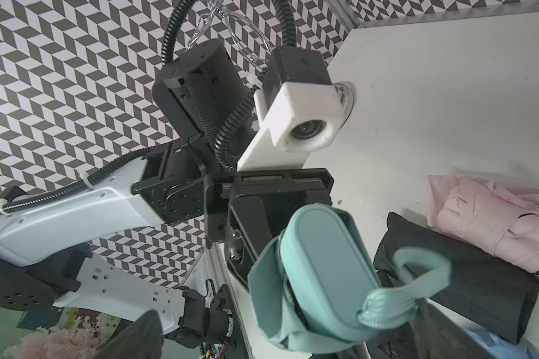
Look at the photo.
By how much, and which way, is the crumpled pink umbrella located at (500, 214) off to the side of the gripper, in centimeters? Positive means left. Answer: -24.4
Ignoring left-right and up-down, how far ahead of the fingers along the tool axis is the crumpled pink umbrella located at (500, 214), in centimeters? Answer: 16.0
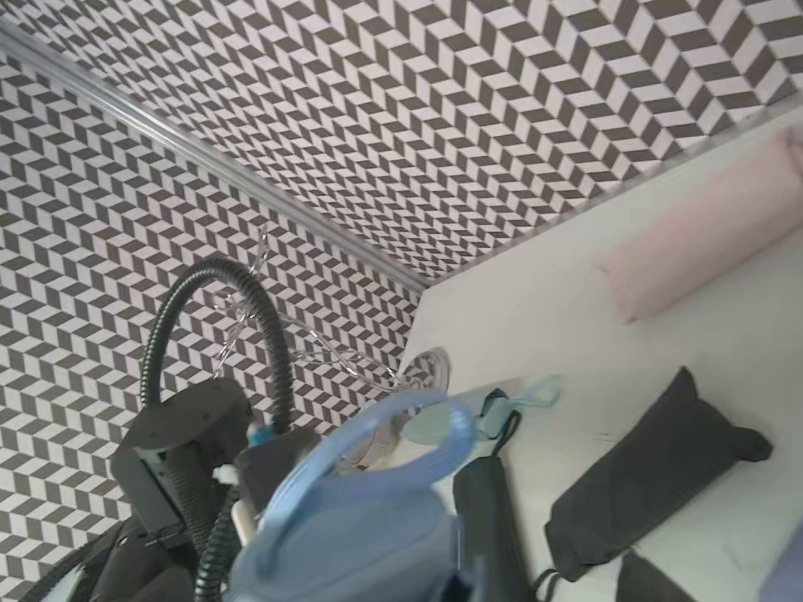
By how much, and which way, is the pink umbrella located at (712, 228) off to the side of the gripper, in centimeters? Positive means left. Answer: -29.6
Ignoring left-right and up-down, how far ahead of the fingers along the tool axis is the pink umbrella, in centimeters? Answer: 30.9
